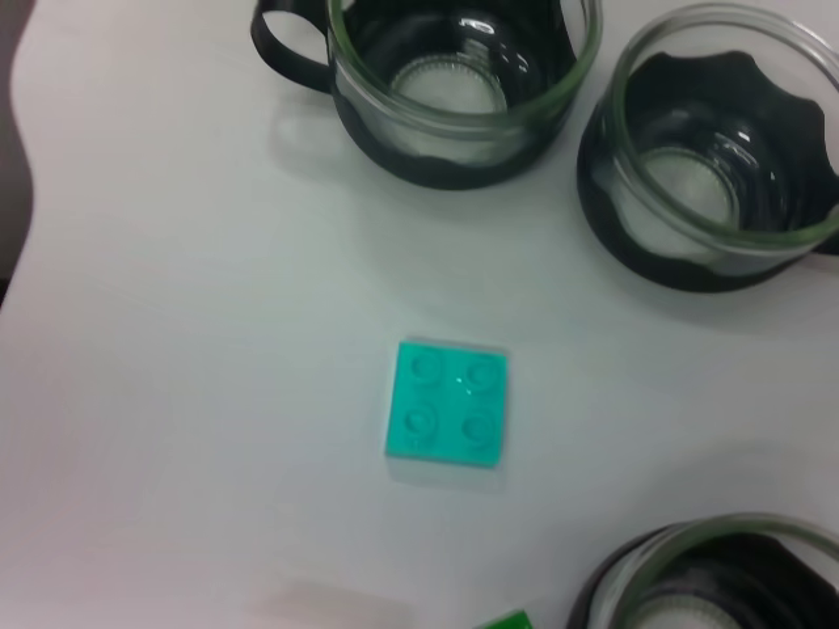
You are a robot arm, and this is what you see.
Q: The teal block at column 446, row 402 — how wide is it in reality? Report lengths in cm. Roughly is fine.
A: Close to 3 cm.
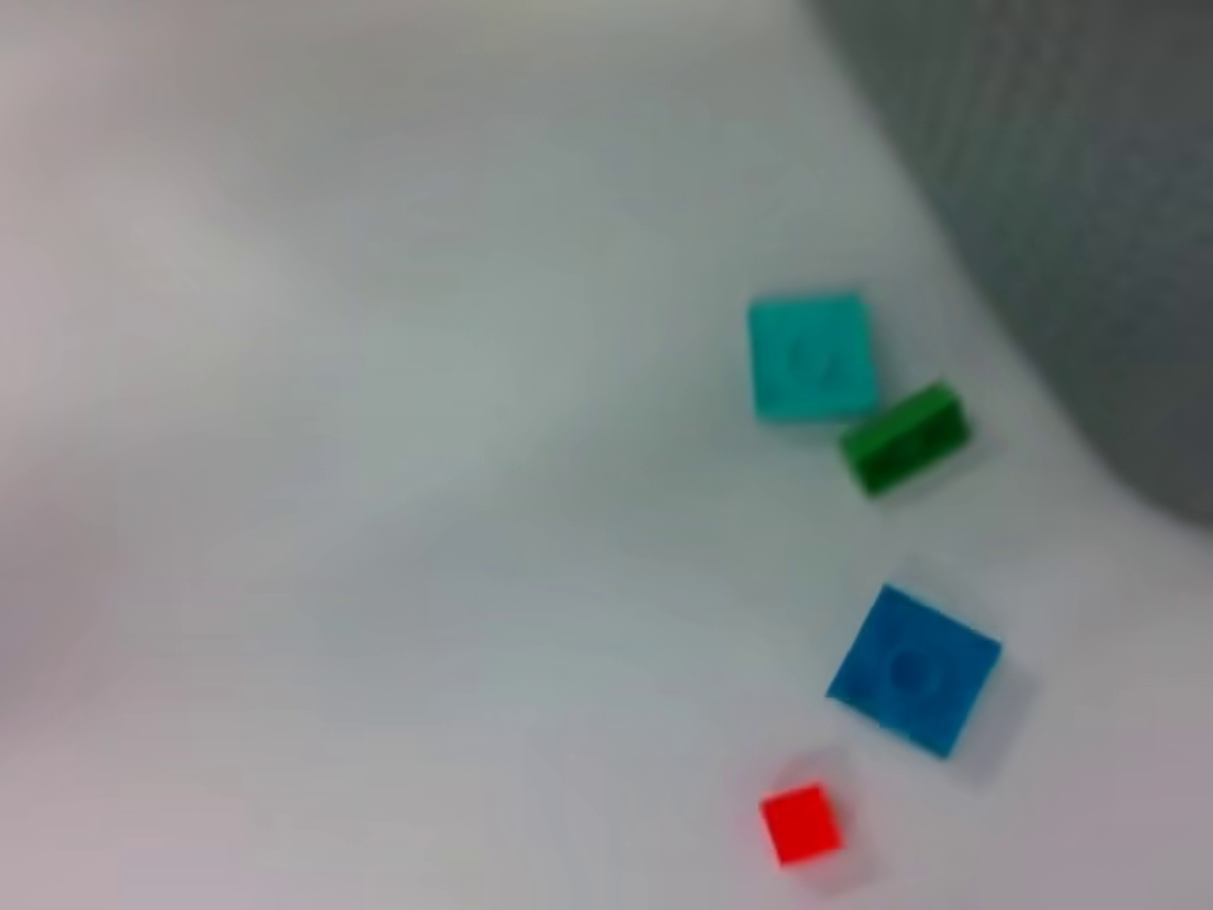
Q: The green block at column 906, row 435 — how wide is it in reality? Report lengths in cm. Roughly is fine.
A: Close to 2 cm.
